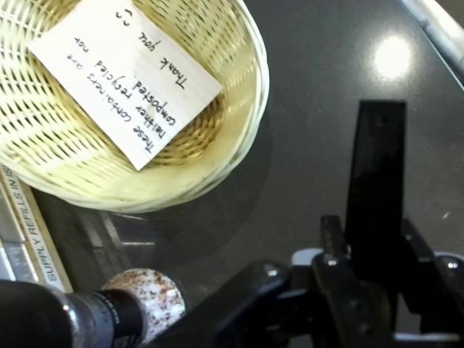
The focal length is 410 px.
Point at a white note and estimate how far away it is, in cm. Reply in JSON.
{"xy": [129, 75], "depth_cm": 28.1}
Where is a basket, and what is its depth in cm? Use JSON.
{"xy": [27, 120], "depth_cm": 25.9}
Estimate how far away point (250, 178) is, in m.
0.272
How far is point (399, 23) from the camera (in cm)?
27.2
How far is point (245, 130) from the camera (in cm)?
22.1
